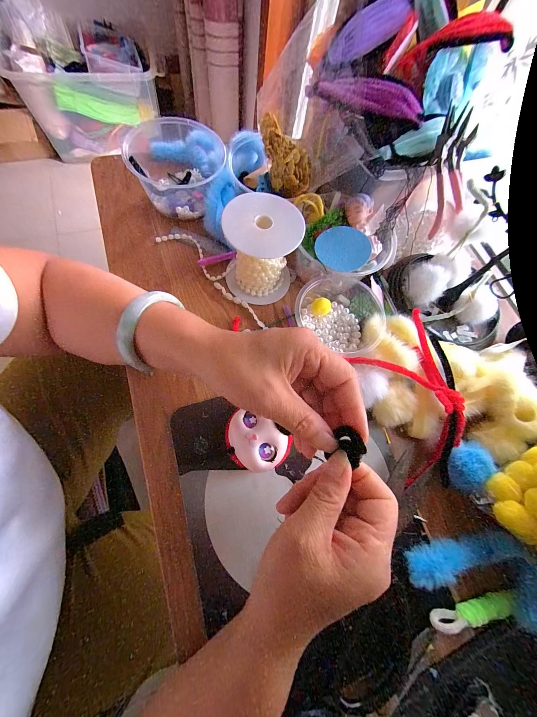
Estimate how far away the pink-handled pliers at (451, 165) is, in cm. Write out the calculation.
Opposite edges: (453, 109), (429, 239)
Physical size across the line of sight: about 14.6 cm
Size in the image = sqrt((453 - 429)^2 + (239 - 109)^2) = 132 px
Focal length: about 270 px
Depth = focal length * physical size / size in the image = 270 * 14.6 / 132 = 29.9 cm
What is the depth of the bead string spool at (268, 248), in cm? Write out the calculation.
Opposite edges: (263, 193), (263, 304)
Physical size across the line of sight: about 12.2 cm
Size in the image = 304 - 193 = 111 px
Depth = focal length * physical size / size in the image = 270 * 12.2 / 111 = 29.7 cm
